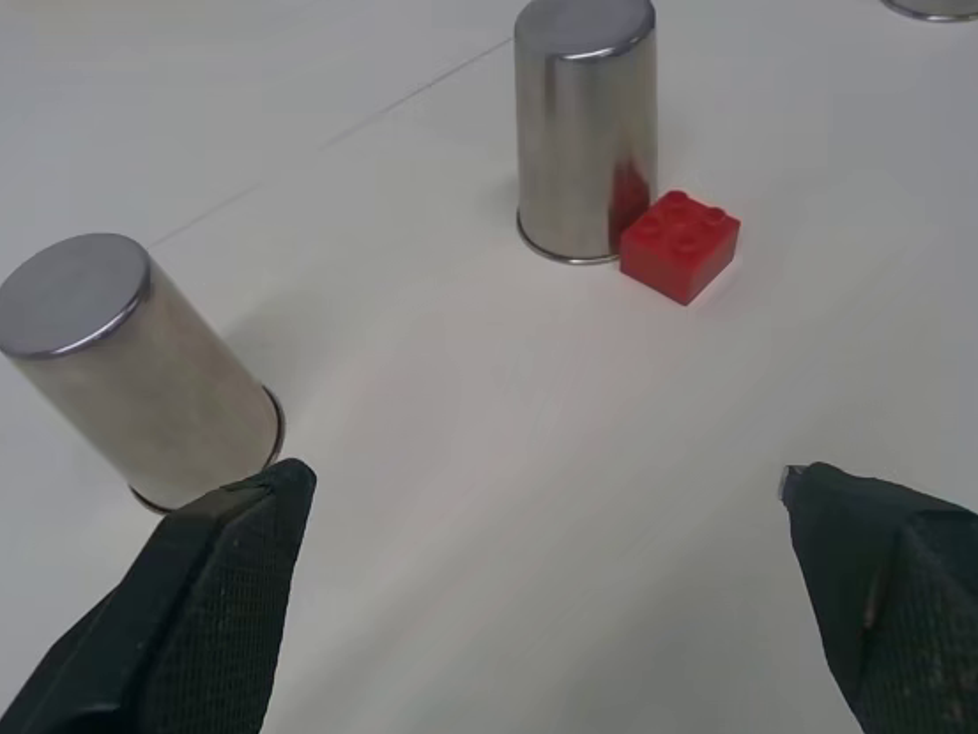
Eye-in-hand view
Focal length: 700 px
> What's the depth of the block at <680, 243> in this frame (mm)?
~246mm
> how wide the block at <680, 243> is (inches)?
~1.4in
